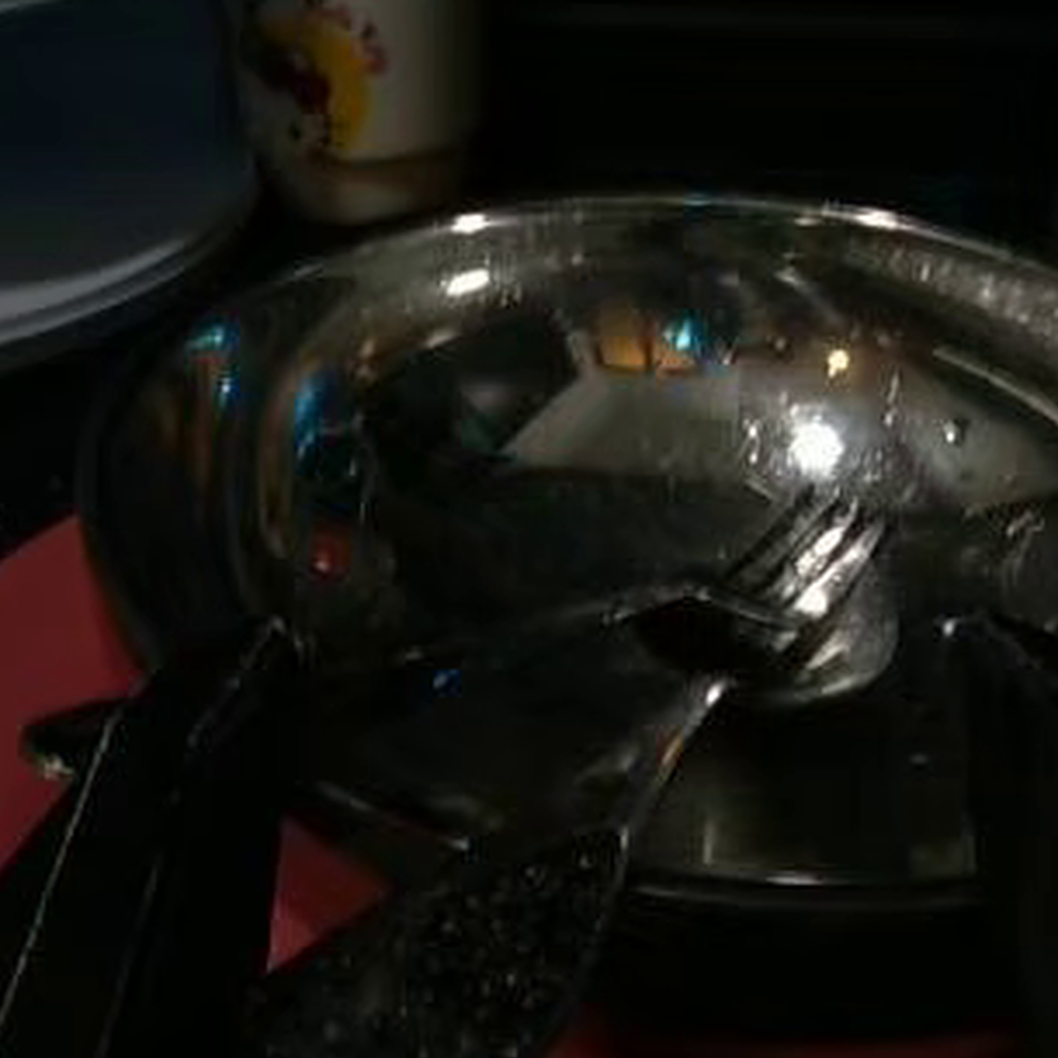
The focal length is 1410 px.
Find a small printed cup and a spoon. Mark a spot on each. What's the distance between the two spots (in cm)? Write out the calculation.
Small printed cup: pixel (355, 57), depth ≈ 43.0 cm
Spoon: pixel (518, 868), depth ≈ 10.6 cm
Gap in the image plane ≈ 16.7 cm
Depth gap = 43.0 − 10.6 = 32.4 cm
Distance = √(gap in the image plane² + depth gap²) = √(16.7² + 32.4²) = 36.5 cm
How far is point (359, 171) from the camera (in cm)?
44.8
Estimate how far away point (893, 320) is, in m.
0.23
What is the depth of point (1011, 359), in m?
0.23
